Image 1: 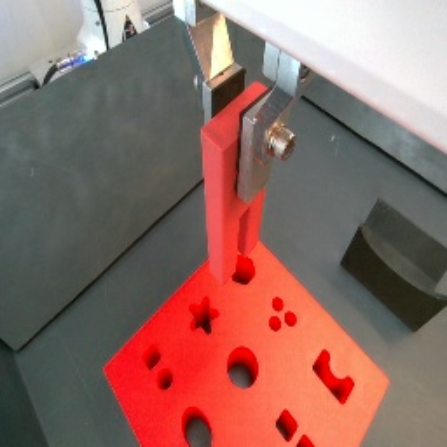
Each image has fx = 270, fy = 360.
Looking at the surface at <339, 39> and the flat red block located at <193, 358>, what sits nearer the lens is the surface at <339, 39>.
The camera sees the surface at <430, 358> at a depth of 0.361m.
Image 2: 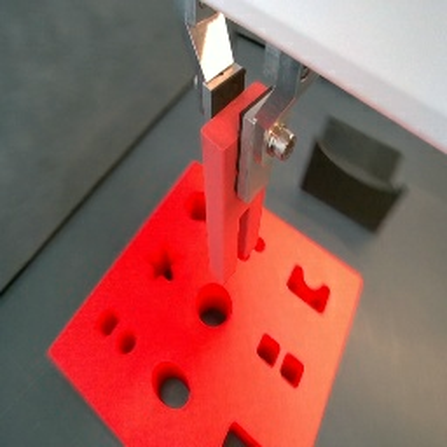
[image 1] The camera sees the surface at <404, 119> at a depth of 0.067m.
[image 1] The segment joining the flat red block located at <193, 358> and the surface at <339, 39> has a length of 0.291m.
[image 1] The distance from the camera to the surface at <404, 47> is 0.061m.
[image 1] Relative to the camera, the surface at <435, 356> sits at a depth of 0.361m.
